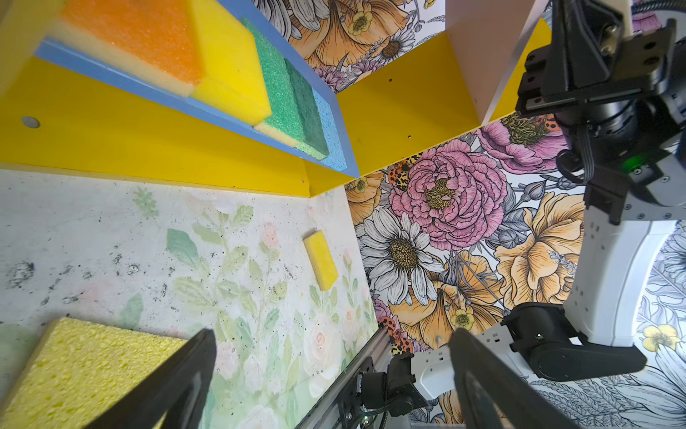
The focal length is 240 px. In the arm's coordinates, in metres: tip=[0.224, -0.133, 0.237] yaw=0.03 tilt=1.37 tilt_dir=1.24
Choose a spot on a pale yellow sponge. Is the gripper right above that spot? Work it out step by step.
Pale yellow sponge: pixel (91, 361)
Spot straight below the gripper: (76, 385)
Gap right in the image ≈ 0.001 m
Gap up in the image ≈ 0.015 m
Image right, in the arm's axes = (cos(yaw), sin(yaw)) = (cos(0.03), sin(0.03)) = (1.000, 0.030)
Image up, in the arm's axes = (-sin(yaw), cos(yaw)) = (-0.030, 1.000)
Move = gap right × image right + gap up × image up = 0.001 × (1.000, 0.030) + 0.015 × (-0.030, 1.000) = (0.001, 0.015) m
New position = tip + move = (0.224, -0.133) + (0.001, 0.015) = (0.225, -0.118) m
Distance to move = √(0.001² + 0.015²) = 0.015 m
Lined up (within 0.02 m)? 0.015 < 0.02, so yes
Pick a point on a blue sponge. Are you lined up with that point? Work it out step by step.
Blue sponge: pixel (334, 159)
Spot straight below the gripper: (76, 385)
Gap right in the image ≈ 0.125 m
Gap up in the image ≈ 0.274 m
Image right, in the arm's axes = (cos(yaw), sin(yaw)) = (cos(0.03), sin(0.03)) = (1.000, 0.030)
Image up, in the arm's axes = (-sin(yaw), cos(yaw)) = (-0.030, 1.000)
Move = gap right × image right + gap up × image up = 0.125 × (1.000, 0.030) + 0.274 × (-0.030, 1.000) = (0.117, 0.278) m
New position = tip + move = (0.224, -0.133) + (0.117, 0.278) = (0.341, 0.145) m
Distance to move = √(0.117² + 0.278²) = 0.302 m
Lined up (within 0.02 m)? 0.302 ≥ 0.02, so no
